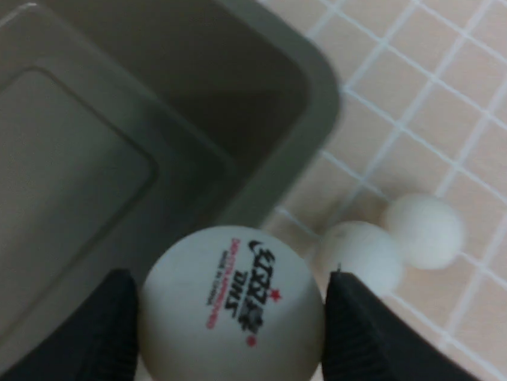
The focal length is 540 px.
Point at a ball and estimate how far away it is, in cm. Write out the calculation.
Pixel: (232, 315)
Edges: (140, 306), (323, 306)
Apparent size = 323 - 140 = 183 px
Real size ≈ 3.6 cm
Distance = focal length * real size / apparent size = 540 * 3.6 / 183 = 10.6 cm
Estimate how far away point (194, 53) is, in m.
0.262
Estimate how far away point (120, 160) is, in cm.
29.3
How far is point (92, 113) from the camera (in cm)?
30.2
